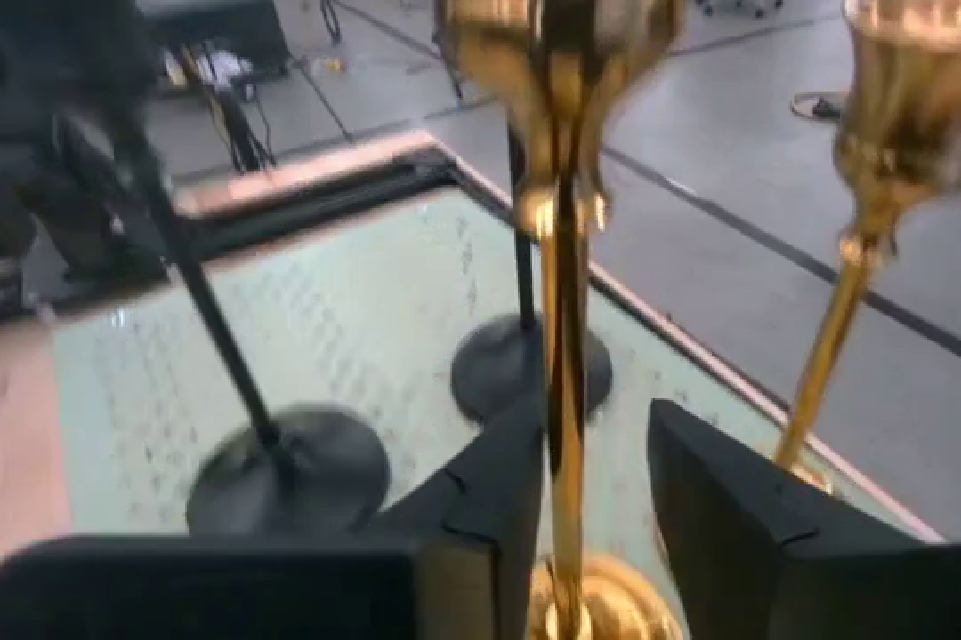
To center the gripper on the platform at (356, 299), go left or right?
Answer:
left
The gripper tips — how far from the black holder at (499, 358) (mm)?
Answer:
131 mm
What's the depth to the platform at (356, 299) (mm)?
Answer:
294 mm
